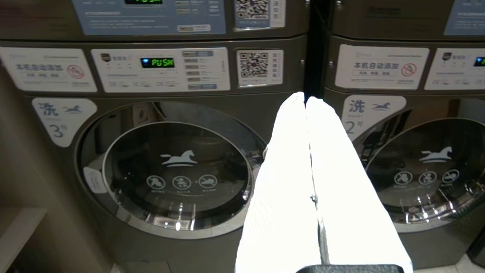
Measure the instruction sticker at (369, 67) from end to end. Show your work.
True size ≈ 19.4 cm
Edge pixels: (337, 66), (423, 69)
Size in the image = √((423 − 337)² + (69 − 66)²) = 86 px
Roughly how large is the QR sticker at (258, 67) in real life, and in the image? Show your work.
True size ≈ 9.9 cm
Edge pixels: (237, 68), (282, 67)
Size in the image = √((282 − 237)² + (68 − 67)²) = 45 px
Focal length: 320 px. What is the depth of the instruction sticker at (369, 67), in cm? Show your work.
Depth = focal length × true size ÷ size in the image = 320 × 19.4 ÷ 86 = 72.2 cm
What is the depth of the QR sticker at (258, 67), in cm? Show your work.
Depth = focal length × true size ÷ size in the image = 320 × 9.9 ÷ 45 = 70.4 cm
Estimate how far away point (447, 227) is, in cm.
112.0
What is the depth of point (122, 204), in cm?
98.7
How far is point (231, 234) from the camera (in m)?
1.082
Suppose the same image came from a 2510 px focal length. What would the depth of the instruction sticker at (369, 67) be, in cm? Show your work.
Depth = focal length × true size ÷ size in the image = 2510 × 19.4 ÷ 86 = 566.2 cm
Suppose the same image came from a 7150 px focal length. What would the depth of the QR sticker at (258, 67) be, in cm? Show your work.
Depth = focal length × true size ÷ size in the image = 7150 × 9.9 ÷ 45 = 1573.0 cm
